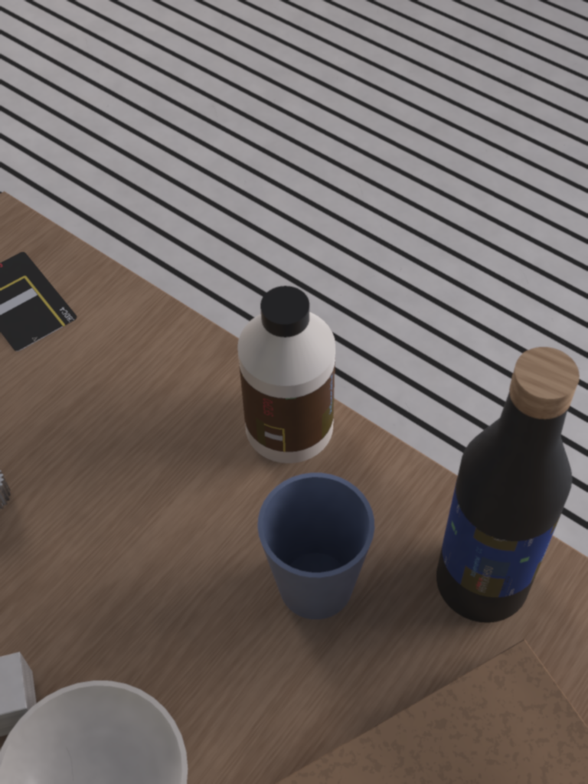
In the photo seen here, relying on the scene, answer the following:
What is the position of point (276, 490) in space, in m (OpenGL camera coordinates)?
(-0.011, -0.058, -0.633)

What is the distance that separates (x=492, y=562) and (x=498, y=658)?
0.224 ft

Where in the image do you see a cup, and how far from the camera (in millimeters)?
(315, 541), 689 millimeters

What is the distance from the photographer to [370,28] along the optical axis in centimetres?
215.9

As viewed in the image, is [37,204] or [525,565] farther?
[37,204]

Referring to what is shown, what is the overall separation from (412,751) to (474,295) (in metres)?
1.238

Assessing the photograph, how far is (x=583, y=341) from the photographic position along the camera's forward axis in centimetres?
170.9

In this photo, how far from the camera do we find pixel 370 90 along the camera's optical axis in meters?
2.054

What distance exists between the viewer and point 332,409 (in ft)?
2.393

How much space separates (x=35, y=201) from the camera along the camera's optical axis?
1902 mm

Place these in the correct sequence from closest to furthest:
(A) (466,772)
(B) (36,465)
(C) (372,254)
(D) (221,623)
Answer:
1. (A) (466,772)
2. (D) (221,623)
3. (B) (36,465)
4. (C) (372,254)

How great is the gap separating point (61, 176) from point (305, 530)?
1412 millimetres

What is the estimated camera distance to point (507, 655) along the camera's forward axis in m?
0.634

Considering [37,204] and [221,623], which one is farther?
[37,204]

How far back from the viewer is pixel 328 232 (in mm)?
1849

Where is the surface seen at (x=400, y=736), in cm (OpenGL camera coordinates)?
(6.0, -19.6, -60.8)

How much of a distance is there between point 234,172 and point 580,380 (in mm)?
723

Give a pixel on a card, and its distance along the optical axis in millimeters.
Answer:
(29, 303), 825 millimeters

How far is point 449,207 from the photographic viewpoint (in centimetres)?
187.8
